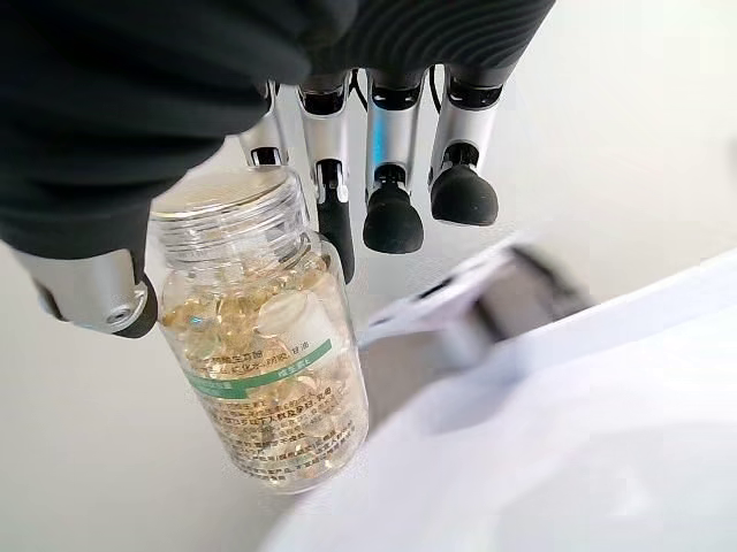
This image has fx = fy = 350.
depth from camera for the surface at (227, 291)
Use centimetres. The depth is 8.0 cm.
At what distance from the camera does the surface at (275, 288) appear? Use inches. Its depth is about 3.2 in.
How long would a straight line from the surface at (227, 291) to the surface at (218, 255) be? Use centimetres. Just about 0.8 cm.
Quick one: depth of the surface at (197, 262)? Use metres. Somewhere near 0.078 m.
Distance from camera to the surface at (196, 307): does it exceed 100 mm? no
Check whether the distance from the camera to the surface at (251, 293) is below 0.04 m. no
